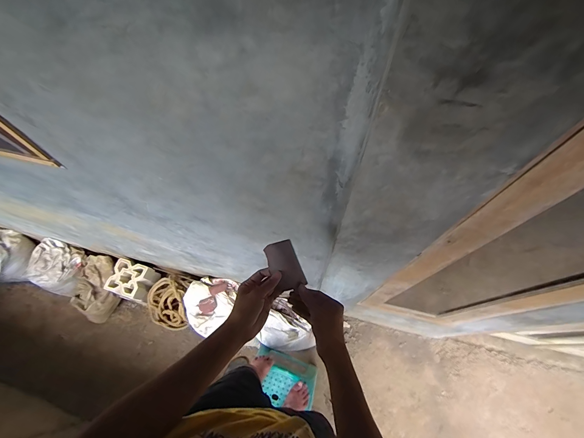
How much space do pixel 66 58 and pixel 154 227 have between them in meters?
0.69

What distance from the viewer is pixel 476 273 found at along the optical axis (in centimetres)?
184.2

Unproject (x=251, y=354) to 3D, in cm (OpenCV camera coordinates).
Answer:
(-23.5, 79.4, 167.0)

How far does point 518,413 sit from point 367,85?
85.88 inches

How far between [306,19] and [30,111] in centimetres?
50.9

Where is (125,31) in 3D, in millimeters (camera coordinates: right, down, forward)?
(-177, -199, 304)

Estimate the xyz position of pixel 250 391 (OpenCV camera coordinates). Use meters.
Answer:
(-0.104, 0.428, 0.711)

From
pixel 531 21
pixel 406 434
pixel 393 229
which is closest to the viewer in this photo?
pixel 531 21

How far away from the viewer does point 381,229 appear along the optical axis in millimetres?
526

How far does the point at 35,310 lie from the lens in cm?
178.2

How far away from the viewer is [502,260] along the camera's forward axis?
1745mm

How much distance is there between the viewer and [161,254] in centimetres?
134.3

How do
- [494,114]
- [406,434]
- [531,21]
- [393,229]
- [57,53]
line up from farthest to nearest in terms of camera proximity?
1. [406,434]
2. [393,229]
3. [57,53]
4. [494,114]
5. [531,21]

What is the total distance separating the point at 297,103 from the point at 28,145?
628 millimetres

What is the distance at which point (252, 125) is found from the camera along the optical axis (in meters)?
0.39

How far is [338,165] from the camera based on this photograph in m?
0.43

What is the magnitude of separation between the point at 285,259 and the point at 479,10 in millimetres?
453

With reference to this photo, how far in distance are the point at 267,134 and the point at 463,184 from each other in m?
0.26

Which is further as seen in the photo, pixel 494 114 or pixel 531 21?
pixel 494 114

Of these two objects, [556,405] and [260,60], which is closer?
[260,60]

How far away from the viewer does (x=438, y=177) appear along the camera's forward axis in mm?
356

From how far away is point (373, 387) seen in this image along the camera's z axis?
1.70 m
